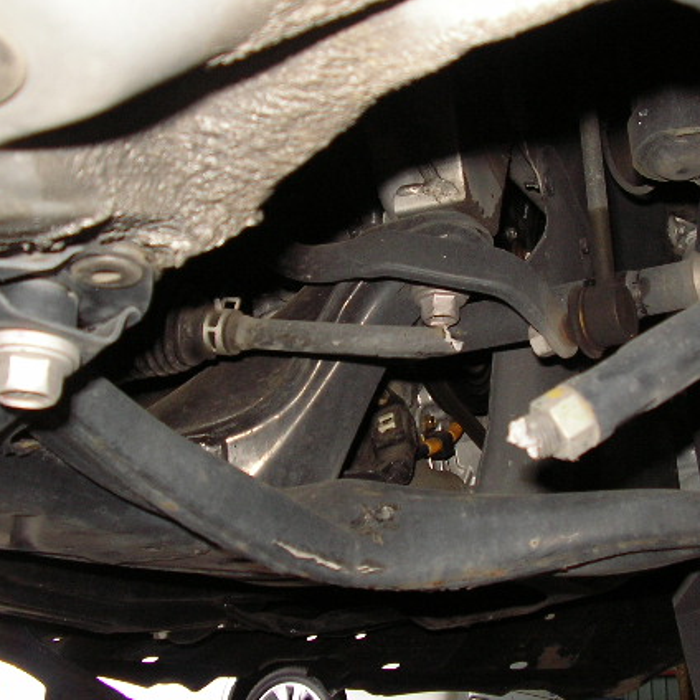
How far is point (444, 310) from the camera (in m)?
0.622
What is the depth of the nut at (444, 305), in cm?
63.0
